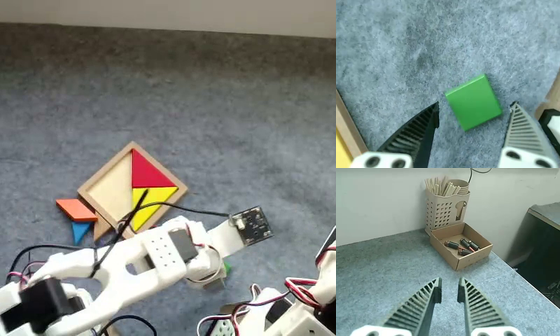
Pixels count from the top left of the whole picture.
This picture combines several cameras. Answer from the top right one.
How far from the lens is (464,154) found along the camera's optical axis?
140mm

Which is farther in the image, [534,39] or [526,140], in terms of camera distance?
[534,39]

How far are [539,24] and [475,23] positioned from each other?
0.050 meters

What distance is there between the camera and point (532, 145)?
80mm

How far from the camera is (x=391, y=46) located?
0.436 feet

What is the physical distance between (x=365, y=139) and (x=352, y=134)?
0.013 m

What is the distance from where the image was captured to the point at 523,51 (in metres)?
0.126

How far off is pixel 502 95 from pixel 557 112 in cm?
4.8

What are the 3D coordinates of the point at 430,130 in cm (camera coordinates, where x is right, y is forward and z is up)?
(-1.2, 10.6, -3.1)

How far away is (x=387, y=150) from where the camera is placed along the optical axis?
0.080 m

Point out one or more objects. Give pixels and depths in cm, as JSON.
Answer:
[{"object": "plain green square", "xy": [473, 101], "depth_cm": 12.6}]

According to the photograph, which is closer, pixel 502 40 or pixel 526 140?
pixel 526 140

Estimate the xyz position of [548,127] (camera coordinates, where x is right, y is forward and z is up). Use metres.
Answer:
(0.083, 0.131, -0.036)

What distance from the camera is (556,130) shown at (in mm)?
125

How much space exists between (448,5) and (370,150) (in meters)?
0.146

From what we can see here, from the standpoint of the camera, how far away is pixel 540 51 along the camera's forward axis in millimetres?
124

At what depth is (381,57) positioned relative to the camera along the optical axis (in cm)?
13.6
